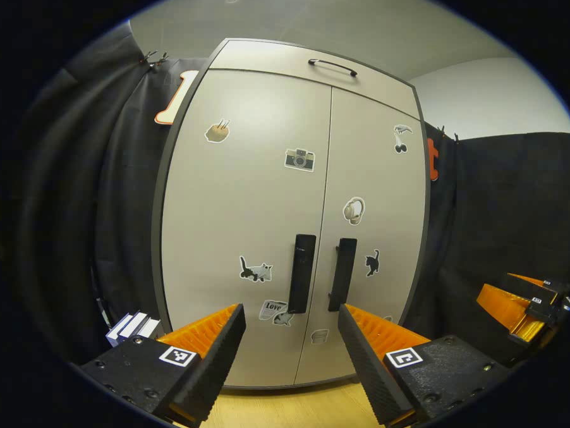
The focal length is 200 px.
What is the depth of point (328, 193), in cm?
29.7
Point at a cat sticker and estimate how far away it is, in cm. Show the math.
Position in the image: (257, 273)
Edges: (241, 267), (271, 276)
Apparent size = sqrt((271 - 241)**2 + (276 - 267)**2) = 31 px
Real size ~ 4.5 cm
Distance from the camera = focal length * real size / apparent size = 200 * 4.5 / 31 = 29.0 cm
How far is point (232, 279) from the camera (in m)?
0.271
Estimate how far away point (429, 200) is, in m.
0.342
